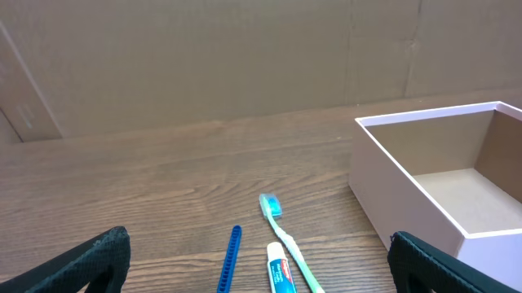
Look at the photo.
the toothbrush horizontal side vs hand	right
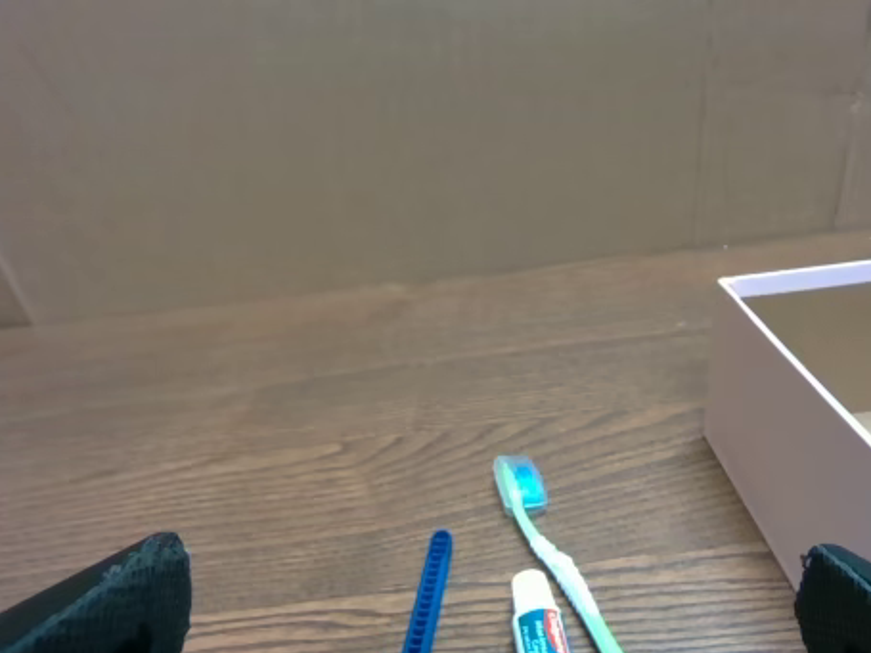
the toothbrush horizontal side vs hand	right
